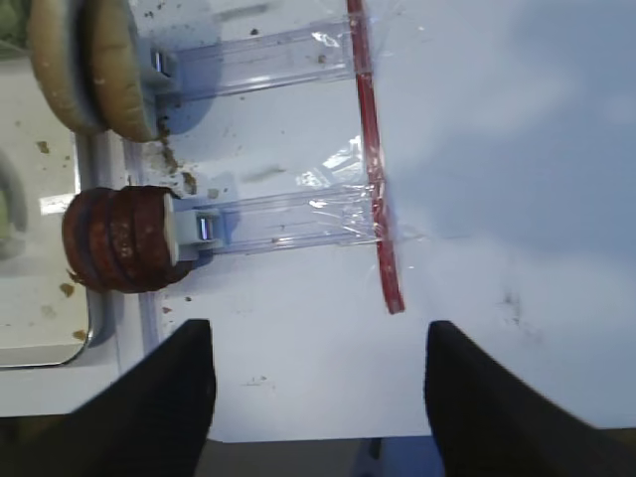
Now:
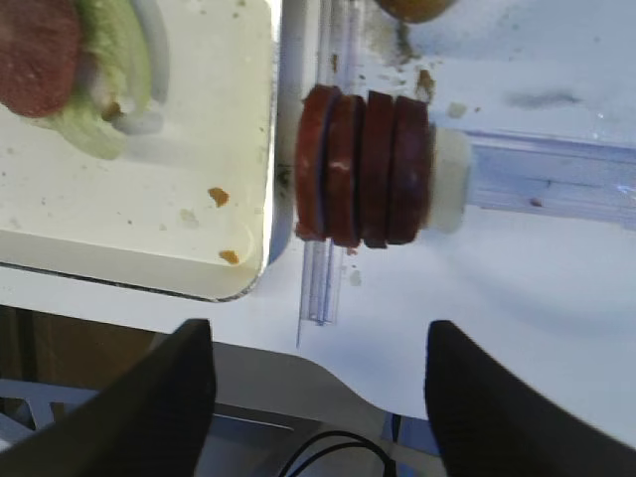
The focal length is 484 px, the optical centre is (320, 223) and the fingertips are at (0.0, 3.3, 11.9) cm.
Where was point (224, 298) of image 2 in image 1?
[66, 361]
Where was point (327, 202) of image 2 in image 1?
[92, 255]
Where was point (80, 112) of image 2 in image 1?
out of view
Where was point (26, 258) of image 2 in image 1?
out of view
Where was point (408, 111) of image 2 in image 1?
[149, 191]
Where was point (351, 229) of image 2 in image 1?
[117, 272]
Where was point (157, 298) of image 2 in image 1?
[21, 375]
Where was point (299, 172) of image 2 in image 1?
[68, 245]
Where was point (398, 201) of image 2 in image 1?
[142, 246]
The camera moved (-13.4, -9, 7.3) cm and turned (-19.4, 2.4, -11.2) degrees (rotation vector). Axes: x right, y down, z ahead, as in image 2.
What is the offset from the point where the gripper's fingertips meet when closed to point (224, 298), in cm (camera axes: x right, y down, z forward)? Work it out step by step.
In image 1: (66, 361)
Lens distortion: small
Corrected for the turn = (66, 361) rotated by (19.4, -2.4, 11.2) degrees = (39, 142)
Shift in x = 39 - 224 = -185 px
Pixels from centre = 39 - 320 = -281 px
Depth = (focal length × move right - pixels from centre × move ahead) / shift = (484 × (-13.4) - (-281) × 7.3) / (-185) = (-6485.6 - (-2051.3)) / (-185) = -4434.3 / (-185) = 24.0 cm
Right of the camera = (x - centre x) × depth / focal length = (224 - 320) × 24.0 / 484 = -4.8 cm
Down from the camera = (y - centre y) × depth / focal length = (298 - 223) × 24.0 / 484 = 3.7 cm
Offset = (right, down, depth) - fingertips = (-4.8, 3.7, 24.0) - (0.0, 3.3, 11.9) = (-4.8, 0.4, 12.1) cm
Would the fingertips close on that exact spot? no
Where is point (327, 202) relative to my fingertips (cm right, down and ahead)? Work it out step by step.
In image 1: (92, 255)
Lens distortion: small
Corrected for the turn = (92, 255) rotated by (19.4, -2.4, 11.2) degrees = (68, 36)
Shift in x = 68 - 327 = -259 px
Pixels from centre = 68 - 320 = -252 px
Depth = (focal length × move right - pixels from centre × move ahead) / shift = (484 × (-13.4) - (-252) × 7.3) / (-259) = (-6485.6 - (-1839.6)) / (-259) = -4646 / (-259) = 17.9 cm
Right of the camera = (x - centre x) × depth / focal length = (327 - 320) × 17.9 / 484 = 0.3 cm
Down from the camera = (y - centre y) × depth / focal length = (202 - 223) × 17.9 / 484 = -0.8 cm
Offset = (right, down, depth) - fingertips = (0.3, -0.8, 17.9) - (0.0, 3.3, 11.9) = (0.3, -4.1, 6.0) cm
Would the fingertips close on that exact spot? no
